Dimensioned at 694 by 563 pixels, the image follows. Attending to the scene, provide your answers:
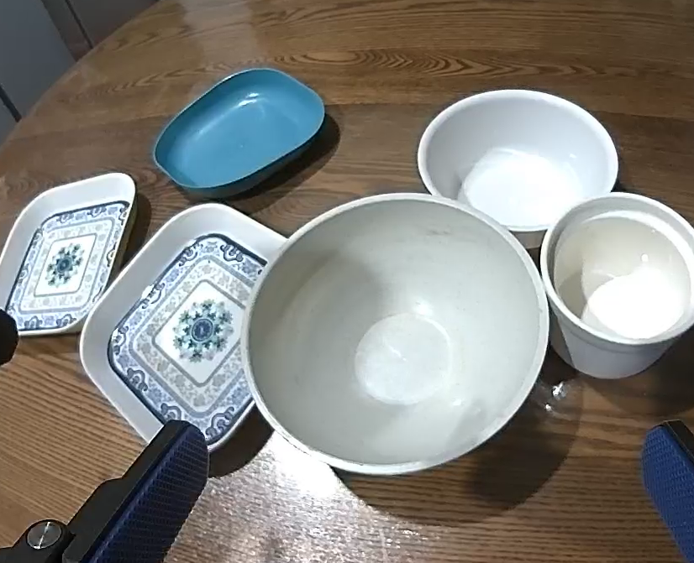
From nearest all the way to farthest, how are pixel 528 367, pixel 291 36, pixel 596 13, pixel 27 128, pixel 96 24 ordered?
pixel 528 367
pixel 596 13
pixel 291 36
pixel 27 128
pixel 96 24

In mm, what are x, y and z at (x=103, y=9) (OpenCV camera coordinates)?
(-692, -722, 1163)

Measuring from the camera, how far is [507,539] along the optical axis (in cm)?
21.2

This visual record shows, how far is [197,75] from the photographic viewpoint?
485mm

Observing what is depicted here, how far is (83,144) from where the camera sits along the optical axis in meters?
0.475

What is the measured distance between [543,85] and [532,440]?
280mm

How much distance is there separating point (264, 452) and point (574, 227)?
0.644 feet

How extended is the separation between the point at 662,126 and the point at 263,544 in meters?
0.384

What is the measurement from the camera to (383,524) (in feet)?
0.757

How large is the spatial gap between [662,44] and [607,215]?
28.1 centimetres

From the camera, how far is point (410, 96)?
391 mm

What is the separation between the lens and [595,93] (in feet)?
1.157

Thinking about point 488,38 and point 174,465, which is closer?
point 174,465

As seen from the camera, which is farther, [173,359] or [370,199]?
[173,359]

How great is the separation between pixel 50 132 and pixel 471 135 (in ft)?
1.573

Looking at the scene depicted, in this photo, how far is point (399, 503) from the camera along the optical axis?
0.235 meters

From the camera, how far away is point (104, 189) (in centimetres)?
40.1

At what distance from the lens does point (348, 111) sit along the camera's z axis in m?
0.397

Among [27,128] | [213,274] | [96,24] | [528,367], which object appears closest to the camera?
[528,367]

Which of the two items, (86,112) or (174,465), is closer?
(174,465)

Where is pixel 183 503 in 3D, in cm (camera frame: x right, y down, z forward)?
(-3.6, 4.6, 9.8)

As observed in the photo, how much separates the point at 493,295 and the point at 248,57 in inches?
14.75

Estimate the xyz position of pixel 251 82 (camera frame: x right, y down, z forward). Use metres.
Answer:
(-0.085, -0.168, 0.415)
